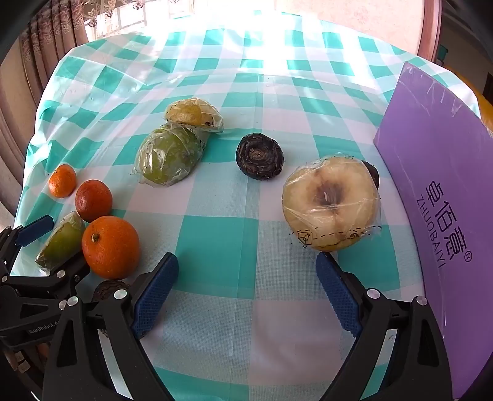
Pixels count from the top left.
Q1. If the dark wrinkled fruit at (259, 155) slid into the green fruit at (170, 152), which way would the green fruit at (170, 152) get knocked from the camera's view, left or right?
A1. left

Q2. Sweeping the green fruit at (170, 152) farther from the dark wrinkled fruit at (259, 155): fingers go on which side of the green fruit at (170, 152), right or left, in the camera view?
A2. right

